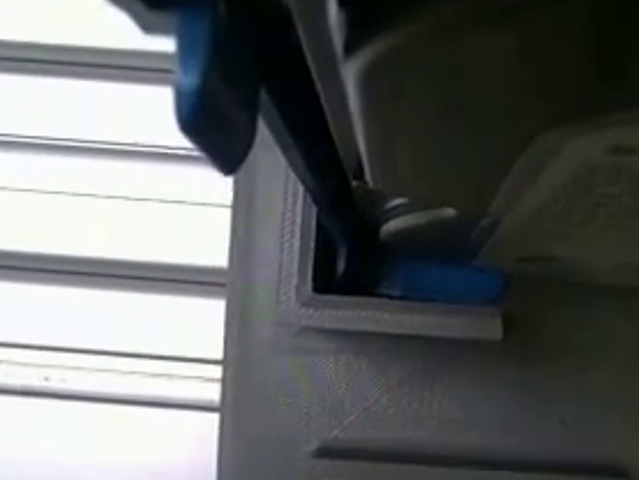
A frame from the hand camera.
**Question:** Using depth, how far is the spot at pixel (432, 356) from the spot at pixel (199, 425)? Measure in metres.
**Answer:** From the spot at pixel (432, 356) to the spot at pixel (199, 425) it is 0.047m.

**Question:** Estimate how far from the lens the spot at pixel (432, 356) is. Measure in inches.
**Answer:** In this image, the depth of the spot at pixel (432, 356) is roughly 6.4in.

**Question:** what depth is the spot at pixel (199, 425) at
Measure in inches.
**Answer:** The depth of the spot at pixel (199, 425) is 6.8in.

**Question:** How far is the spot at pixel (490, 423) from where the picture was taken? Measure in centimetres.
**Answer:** The distance from the camera to the spot at pixel (490, 423) is 16.2cm.

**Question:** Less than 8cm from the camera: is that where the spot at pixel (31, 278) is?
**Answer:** No

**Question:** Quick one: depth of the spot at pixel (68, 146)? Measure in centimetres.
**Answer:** The spot at pixel (68, 146) lies at roughly 18.1cm from the camera.

